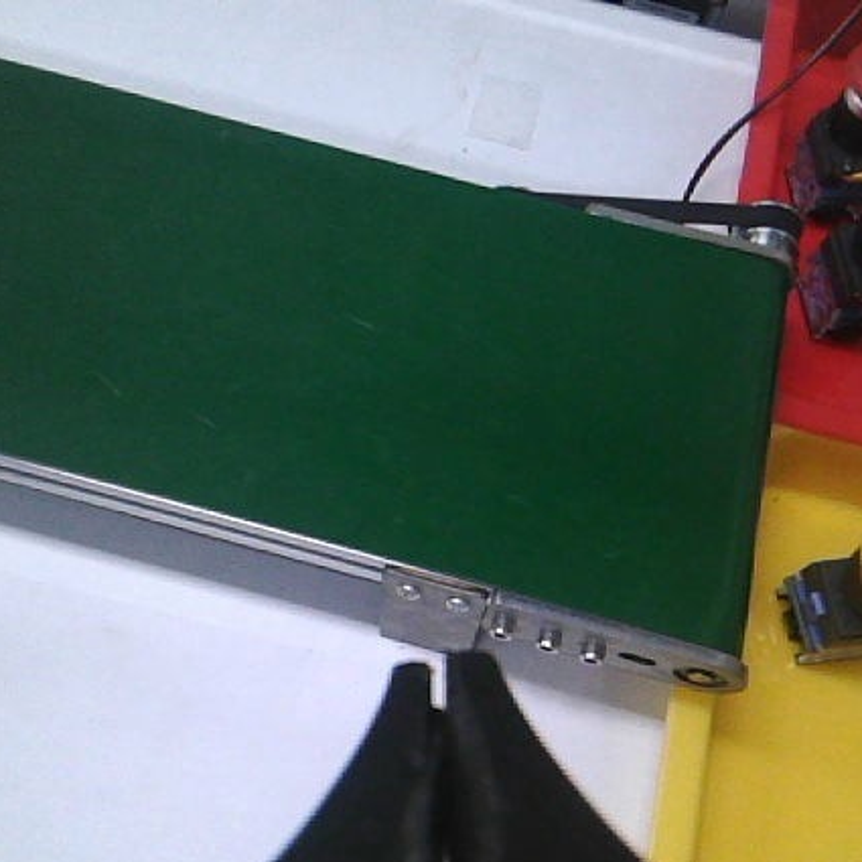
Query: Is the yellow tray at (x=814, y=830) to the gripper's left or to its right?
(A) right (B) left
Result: (A) right
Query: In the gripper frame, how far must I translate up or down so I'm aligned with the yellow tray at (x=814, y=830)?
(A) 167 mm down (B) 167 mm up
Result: (A) 167 mm down
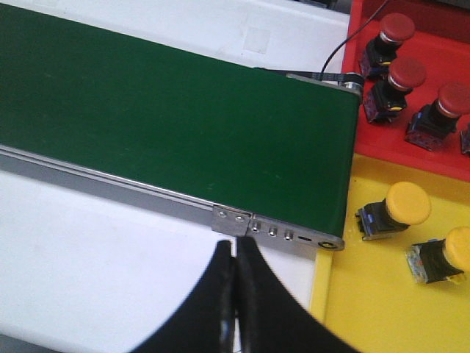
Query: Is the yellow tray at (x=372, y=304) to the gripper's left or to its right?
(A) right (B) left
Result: (A) right
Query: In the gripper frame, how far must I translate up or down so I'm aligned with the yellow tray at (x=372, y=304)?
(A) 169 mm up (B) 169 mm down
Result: (B) 169 mm down
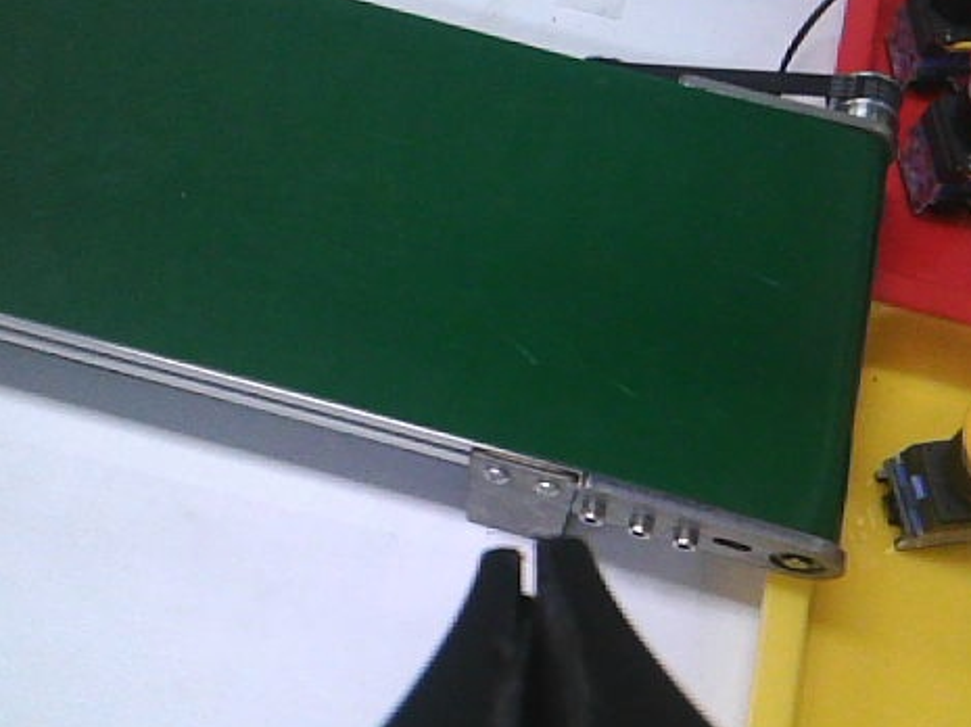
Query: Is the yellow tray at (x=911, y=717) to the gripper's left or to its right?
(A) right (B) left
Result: (A) right
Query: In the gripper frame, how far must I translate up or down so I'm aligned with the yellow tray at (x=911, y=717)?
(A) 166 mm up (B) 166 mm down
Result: (B) 166 mm down
